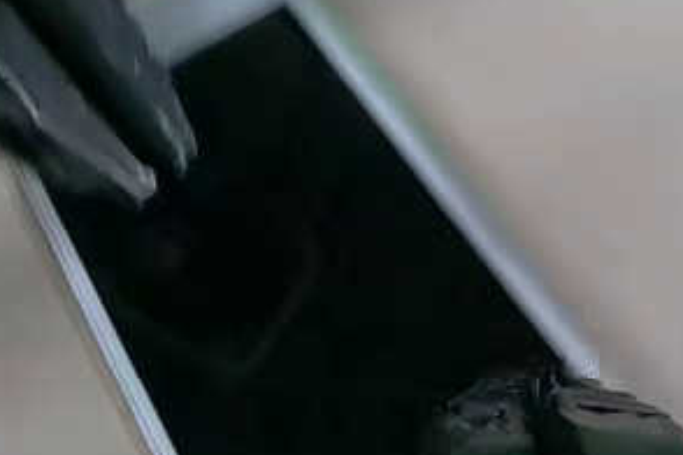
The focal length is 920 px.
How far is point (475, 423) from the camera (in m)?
0.079
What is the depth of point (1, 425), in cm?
13.3
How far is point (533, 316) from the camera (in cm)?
13.2
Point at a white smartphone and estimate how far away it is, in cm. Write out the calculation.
Pixel: (307, 293)
Edges: (133, 427), (455, 175)
Span in pixels = sqrt((455 - 133)**2 + (427 - 175)**2) = 409 px
Real span ~ 6.1 cm
Distance from the camera = focal length * real span / span in pixels = 920 * 6.1 / 409 = 13.7 cm
